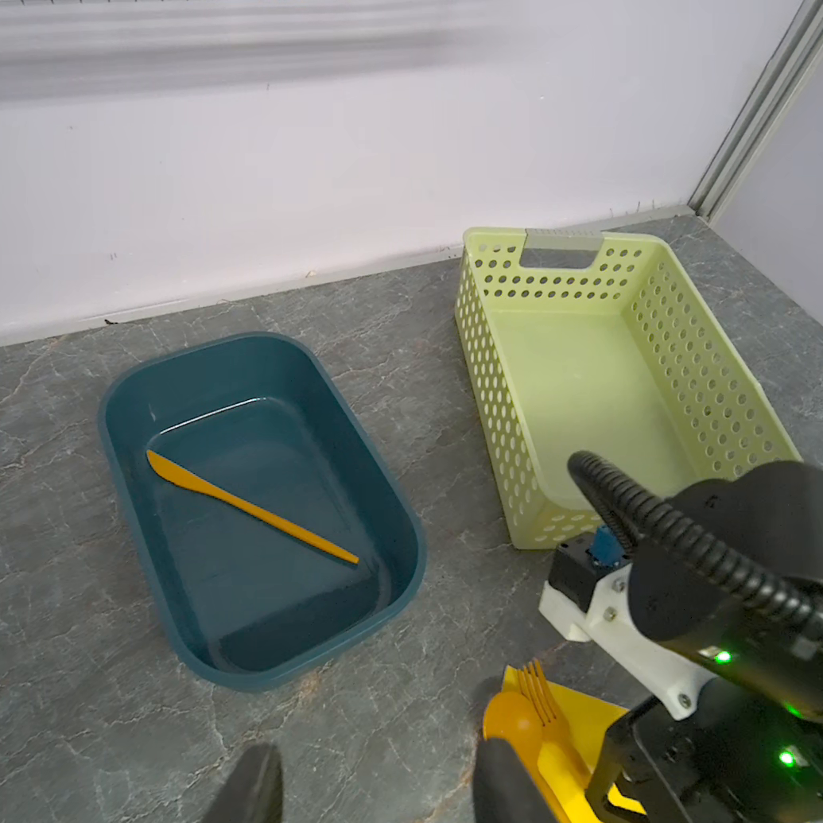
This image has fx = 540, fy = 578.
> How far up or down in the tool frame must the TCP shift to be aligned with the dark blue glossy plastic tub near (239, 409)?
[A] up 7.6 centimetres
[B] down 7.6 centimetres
[B]
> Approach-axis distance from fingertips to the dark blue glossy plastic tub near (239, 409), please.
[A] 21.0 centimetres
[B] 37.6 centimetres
[B]
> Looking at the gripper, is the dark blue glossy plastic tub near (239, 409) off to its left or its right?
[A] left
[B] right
[A]
